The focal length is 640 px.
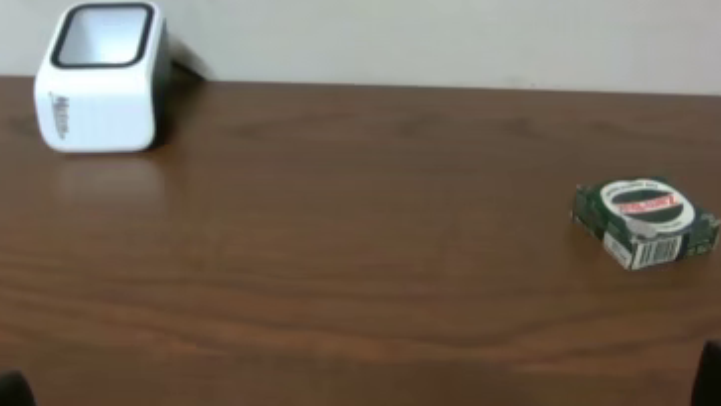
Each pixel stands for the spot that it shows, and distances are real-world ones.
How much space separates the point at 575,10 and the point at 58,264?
1.495 ft

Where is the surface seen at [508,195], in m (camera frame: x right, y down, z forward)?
(0.103, -0.006, 0.453)

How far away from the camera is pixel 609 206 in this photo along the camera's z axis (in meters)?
0.40

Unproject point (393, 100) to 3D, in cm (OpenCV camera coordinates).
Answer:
(2.9, -9.4, 58.2)

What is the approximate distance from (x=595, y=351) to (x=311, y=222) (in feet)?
0.62

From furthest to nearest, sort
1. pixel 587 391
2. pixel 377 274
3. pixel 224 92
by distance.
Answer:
pixel 224 92 → pixel 377 274 → pixel 587 391

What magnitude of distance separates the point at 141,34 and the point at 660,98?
1.508 feet

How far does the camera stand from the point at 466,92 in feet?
1.96

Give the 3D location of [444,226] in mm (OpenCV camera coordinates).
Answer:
(54, 15, 420)

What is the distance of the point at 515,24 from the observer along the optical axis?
565 millimetres

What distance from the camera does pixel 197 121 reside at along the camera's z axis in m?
0.54

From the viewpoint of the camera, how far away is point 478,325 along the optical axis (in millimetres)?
346

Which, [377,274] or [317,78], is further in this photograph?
[317,78]

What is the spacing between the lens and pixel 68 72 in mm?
462

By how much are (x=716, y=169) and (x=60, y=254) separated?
46.5cm

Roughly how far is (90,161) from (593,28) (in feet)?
1.43

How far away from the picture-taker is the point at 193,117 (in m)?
0.55

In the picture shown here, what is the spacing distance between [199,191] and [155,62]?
4.40 inches

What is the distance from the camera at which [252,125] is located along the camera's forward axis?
0.54 metres

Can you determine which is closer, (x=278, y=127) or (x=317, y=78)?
(x=278, y=127)

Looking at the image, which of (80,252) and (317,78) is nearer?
(80,252)

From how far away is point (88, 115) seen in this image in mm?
469

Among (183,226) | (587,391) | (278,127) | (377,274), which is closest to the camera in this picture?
(587,391)
